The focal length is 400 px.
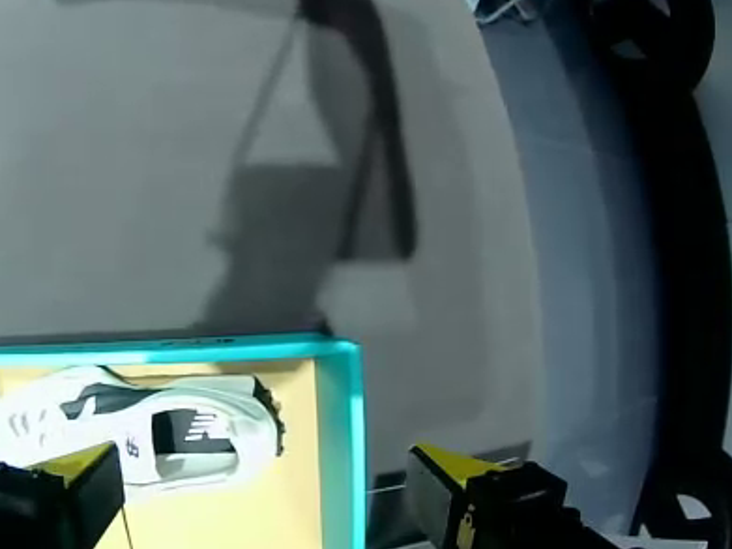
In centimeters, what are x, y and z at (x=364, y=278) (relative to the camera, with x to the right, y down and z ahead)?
(-0.2, 0.4, 40.3)

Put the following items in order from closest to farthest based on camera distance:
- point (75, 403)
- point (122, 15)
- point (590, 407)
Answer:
point (75, 403)
point (122, 15)
point (590, 407)

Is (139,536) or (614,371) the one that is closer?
(139,536)

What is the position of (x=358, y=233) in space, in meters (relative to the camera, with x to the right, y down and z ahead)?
(-0.007, -0.042, 0.407)

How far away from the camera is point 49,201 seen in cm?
31.6

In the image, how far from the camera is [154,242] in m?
0.347

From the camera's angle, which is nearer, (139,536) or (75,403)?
(75,403)

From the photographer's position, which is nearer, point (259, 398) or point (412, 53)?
point (259, 398)

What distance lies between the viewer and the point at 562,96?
1.620 metres

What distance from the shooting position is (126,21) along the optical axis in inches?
14.12

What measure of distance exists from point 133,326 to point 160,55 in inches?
12.43

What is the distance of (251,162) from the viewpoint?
1.259 feet

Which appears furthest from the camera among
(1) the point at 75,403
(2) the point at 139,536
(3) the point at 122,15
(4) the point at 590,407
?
(4) the point at 590,407

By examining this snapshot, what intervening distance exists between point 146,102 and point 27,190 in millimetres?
168

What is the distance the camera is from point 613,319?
1541 mm

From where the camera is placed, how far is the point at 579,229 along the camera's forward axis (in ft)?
5.003

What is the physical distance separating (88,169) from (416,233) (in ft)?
1.178

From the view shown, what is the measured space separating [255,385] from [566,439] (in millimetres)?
1541

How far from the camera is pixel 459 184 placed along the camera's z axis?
17.74 inches

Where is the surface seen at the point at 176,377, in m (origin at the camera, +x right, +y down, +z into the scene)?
(-0.177, 0.097, 0.335)

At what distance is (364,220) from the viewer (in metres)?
0.411

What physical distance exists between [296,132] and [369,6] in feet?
0.774

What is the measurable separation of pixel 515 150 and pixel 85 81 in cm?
54.1
